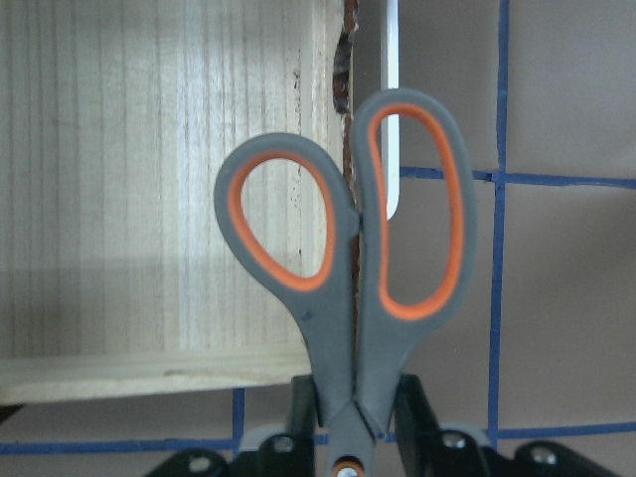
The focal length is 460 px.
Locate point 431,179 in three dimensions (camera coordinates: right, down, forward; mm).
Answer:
(98, -51, 418)

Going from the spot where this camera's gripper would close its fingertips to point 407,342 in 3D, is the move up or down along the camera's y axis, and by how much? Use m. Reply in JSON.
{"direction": "up", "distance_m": 0.027}

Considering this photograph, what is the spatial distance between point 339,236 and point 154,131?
0.19m

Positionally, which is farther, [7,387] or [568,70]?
[568,70]

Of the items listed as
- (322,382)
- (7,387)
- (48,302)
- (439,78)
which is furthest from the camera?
(439,78)

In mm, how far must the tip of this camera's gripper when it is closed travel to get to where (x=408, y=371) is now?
278

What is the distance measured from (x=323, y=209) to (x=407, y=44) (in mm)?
222

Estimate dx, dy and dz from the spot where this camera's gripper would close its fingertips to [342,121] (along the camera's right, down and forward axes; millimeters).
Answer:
(-1, -119, 77)

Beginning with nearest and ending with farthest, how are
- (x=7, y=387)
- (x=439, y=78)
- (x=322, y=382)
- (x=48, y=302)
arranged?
(x=322, y=382)
(x=7, y=387)
(x=48, y=302)
(x=439, y=78)

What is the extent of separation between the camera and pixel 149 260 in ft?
0.92

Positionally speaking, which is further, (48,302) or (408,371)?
(408,371)

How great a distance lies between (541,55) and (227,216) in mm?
404

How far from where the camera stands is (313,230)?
0.946 feet

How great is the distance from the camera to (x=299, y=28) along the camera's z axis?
0.976 ft

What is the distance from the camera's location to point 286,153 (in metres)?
0.14

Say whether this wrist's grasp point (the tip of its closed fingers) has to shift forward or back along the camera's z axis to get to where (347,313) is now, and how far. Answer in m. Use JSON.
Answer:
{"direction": "back", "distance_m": 0.020}

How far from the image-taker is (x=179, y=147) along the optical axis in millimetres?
283

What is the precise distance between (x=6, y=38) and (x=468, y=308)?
0.40 meters

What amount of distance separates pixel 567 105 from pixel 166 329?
40.1cm

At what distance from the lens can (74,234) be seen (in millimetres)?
273

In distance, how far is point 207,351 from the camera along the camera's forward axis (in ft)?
0.94

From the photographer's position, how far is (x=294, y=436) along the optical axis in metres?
0.12

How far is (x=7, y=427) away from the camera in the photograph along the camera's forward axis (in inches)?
15.02

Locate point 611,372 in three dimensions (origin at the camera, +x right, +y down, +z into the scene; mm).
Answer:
(280, 133, 445)

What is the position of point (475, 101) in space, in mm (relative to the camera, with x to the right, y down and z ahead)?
(138, -122, 419)

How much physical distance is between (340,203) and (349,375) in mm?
53

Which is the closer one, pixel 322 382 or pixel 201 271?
pixel 322 382
